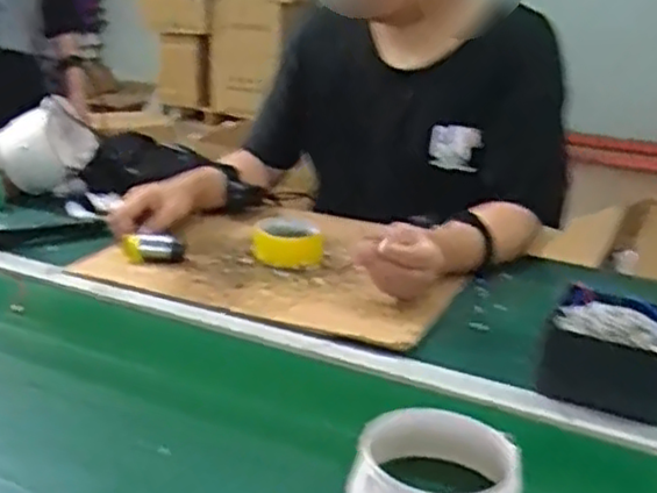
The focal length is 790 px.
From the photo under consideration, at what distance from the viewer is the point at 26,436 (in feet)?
2.27

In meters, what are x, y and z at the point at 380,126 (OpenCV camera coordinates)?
(0.086, -0.198, 1.310)

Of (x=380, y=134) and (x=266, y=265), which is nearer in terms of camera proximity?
(x=266, y=265)

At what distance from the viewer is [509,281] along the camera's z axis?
3.474ft

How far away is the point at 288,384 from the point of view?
786 mm

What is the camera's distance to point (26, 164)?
1195 mm

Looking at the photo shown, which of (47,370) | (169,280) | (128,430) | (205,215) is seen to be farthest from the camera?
(205,215)

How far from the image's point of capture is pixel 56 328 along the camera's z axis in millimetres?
862

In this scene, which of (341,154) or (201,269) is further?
(341,154)

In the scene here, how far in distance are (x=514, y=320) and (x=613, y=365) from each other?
8.17 inches

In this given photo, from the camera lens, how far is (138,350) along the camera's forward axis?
82.9cm

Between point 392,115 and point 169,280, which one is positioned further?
point 392,115

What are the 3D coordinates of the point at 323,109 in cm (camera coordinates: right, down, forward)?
(-0.8, -22.9, 133.1)

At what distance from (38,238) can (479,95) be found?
0.69 metres

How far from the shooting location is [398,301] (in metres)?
0.94

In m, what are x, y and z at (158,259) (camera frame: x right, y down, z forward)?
(-0.226, 0.018, 1.046)

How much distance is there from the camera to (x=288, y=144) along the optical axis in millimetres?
1373

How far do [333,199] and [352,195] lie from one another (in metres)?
0.04

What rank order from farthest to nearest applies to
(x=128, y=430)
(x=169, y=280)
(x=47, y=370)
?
1. (x=169, y=280)
2. (x=47, y=370)
3. (x=128, y=430)

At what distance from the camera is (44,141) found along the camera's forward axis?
3.902 feet

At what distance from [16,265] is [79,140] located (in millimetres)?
299

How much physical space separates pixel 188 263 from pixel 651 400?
577 mm

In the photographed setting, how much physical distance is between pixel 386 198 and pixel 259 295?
0.42 m
